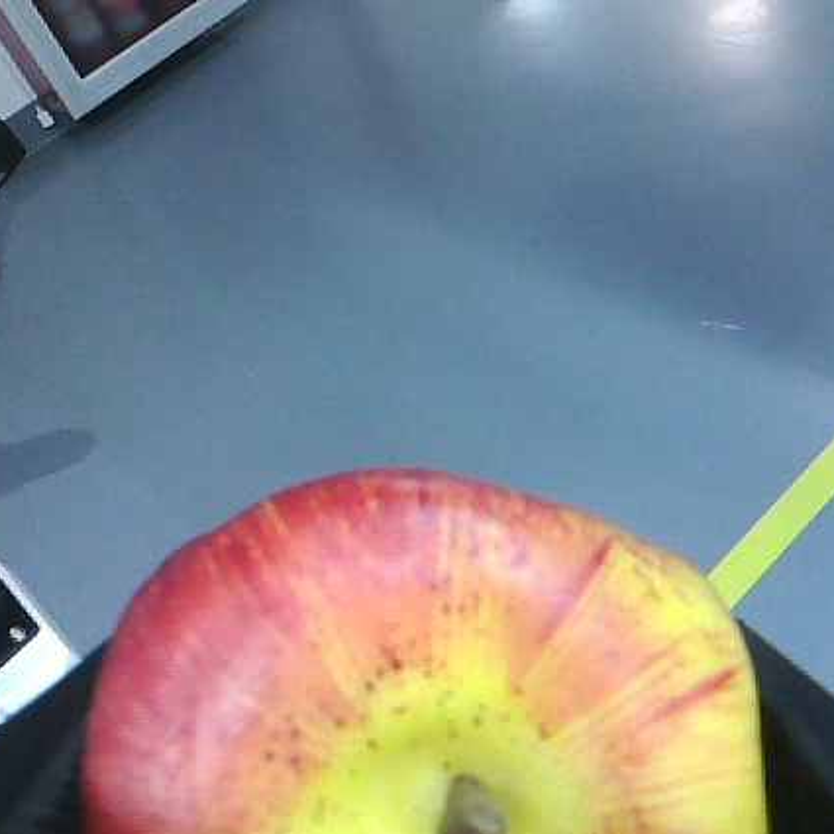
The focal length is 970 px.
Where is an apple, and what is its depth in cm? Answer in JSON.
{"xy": [415, 705], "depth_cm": 8.7}
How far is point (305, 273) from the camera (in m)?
2.192
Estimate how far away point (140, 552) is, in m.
1.730
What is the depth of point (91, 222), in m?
2.702
